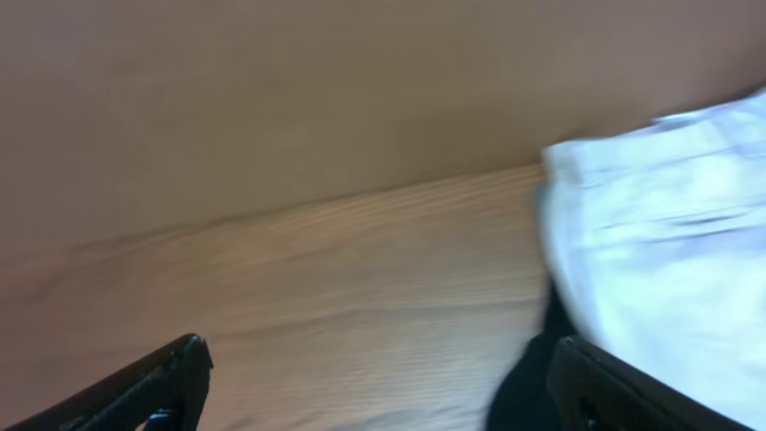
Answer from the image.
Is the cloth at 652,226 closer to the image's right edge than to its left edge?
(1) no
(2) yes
2
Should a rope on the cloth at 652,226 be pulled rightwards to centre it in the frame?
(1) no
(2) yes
1
